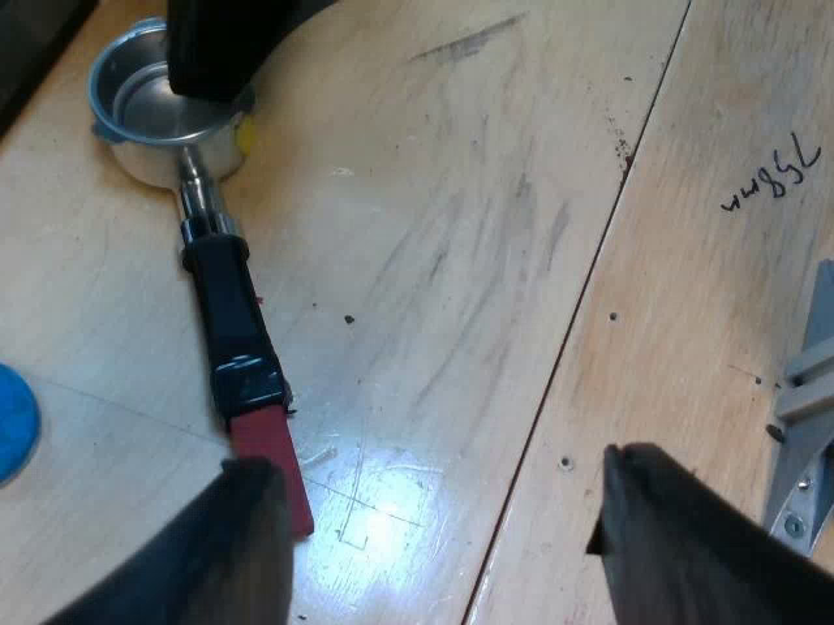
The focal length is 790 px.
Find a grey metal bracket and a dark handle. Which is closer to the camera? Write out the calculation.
Grey metal bracket: at (800, 498), depth ≈ 32.5 cm
Dark handle: at (248, 376), depth ≈ 28.3 cm
Comparison: 28.3 < 32.5
Closer: dark handle
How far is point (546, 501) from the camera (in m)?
0.315
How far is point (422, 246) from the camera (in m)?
0.344
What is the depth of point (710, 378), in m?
0.345
